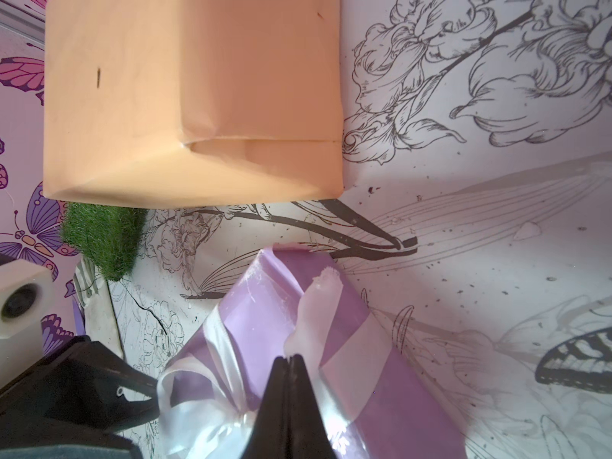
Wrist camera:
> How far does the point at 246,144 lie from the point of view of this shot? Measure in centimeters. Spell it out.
eleven centimetres
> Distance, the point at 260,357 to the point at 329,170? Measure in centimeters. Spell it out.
eleven centimetres
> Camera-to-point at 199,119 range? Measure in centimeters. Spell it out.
nine centimetres
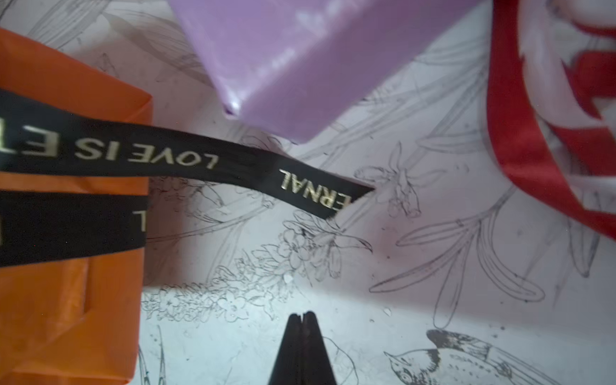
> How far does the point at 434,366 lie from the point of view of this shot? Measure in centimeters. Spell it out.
thirteen centimetres
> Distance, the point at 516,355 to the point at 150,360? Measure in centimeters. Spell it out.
twenty-three centimetres
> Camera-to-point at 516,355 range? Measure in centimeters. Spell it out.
twelve centimetres
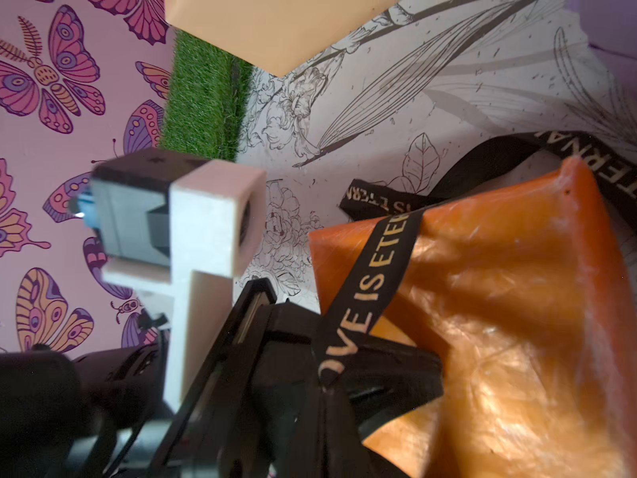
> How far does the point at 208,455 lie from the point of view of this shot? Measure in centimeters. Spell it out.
nine centimetres
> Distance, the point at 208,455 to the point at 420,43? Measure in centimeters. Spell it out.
twenty-six centimetres
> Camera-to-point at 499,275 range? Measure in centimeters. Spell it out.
eleven centimetres
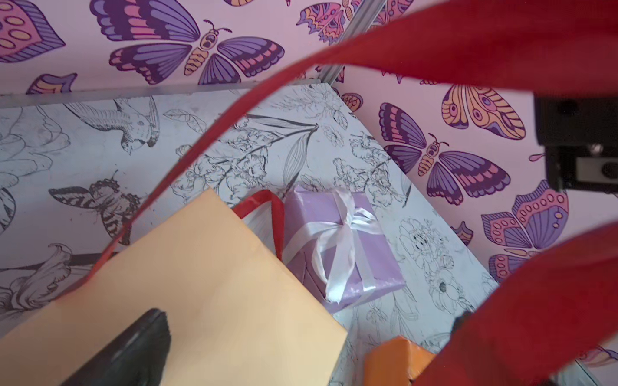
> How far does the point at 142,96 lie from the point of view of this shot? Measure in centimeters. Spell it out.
forty-six centimetres
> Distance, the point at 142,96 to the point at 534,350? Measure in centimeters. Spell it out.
fifty-three centimetres
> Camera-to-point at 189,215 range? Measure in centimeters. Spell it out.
twenty-two centimetres
